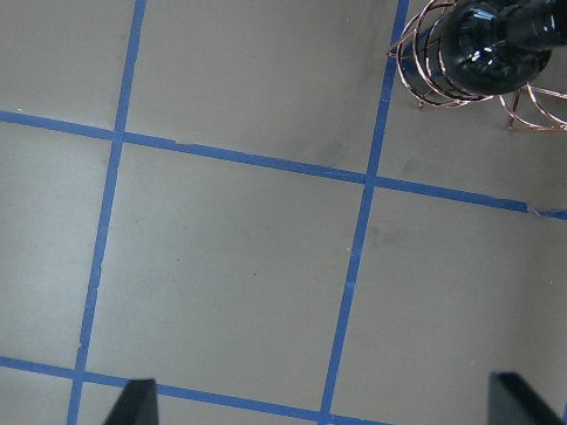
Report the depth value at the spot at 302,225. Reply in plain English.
The depth of the spot at 302,225 is 52.3 cm.
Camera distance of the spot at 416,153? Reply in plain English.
The camera sees the spot at 416,153 at a depth of 51.5 cm.
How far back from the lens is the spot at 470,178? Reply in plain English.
As far as I can tell, the spot at 470,178 is 51.7 cm from the camera.
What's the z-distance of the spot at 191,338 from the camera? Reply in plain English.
The range from the camera to the spot at 191,338 is 53.6 cm.
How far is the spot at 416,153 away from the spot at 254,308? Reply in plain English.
A string stretched from the spot at 416,153 to the spot at 254,308 would measure 21.6 cm.
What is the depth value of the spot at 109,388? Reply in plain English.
The spot at 109,388 lies at roughly 54.2 cm from the camera.
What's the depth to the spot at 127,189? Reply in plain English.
The picture puts the spot at 127,189 at a depth of 51.8 cm.
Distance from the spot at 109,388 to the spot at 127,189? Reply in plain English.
The real-world distance between the spot at 127,189 and the spot at 109,388 is approximately 19.8 cm.
